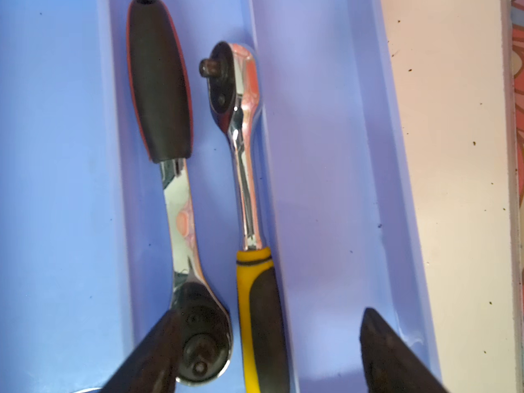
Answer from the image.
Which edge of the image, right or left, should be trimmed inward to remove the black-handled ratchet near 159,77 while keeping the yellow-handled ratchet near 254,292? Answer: Left
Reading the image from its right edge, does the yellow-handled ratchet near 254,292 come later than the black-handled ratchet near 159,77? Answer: No
